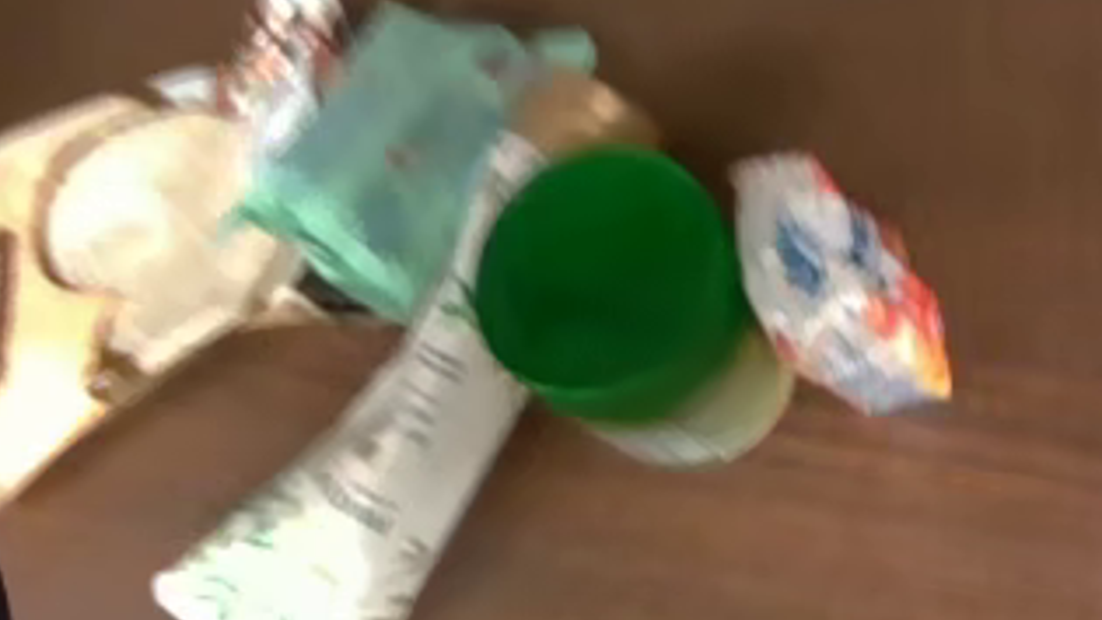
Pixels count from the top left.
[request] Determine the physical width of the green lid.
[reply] 6.4 centimeters.
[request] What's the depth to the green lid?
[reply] 27.3 centimeters.
